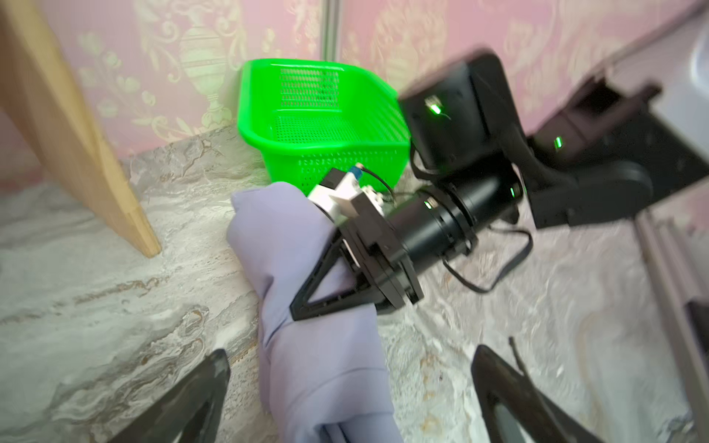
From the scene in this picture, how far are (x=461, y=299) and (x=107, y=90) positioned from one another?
53.2 cm

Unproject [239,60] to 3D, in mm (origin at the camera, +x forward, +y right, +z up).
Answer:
(478, -217, 283)

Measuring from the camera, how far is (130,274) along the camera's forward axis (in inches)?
9.76

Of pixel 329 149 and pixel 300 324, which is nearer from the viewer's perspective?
pixel 300 324

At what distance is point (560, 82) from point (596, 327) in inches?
15.70

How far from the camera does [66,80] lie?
0.162 m

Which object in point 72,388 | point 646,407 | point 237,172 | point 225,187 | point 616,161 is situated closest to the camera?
point 616,161

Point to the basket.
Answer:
(264, 116)

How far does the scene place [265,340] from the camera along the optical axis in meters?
0.202

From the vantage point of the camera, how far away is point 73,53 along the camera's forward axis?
0.310 metres

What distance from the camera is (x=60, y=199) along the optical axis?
30.8 centimetres

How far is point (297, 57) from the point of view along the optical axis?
0.586m

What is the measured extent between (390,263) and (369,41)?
1.995 ft

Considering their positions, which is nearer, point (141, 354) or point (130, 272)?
point (141, 354)

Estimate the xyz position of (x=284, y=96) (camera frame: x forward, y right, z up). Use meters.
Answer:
(0.561, -0.152, 0.256)

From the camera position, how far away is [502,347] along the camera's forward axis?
239mm

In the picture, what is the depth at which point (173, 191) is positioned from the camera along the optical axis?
34.3 cm

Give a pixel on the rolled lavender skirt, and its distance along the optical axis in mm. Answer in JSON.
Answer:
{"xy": [292, 230], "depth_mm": 218}

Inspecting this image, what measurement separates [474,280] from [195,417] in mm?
291
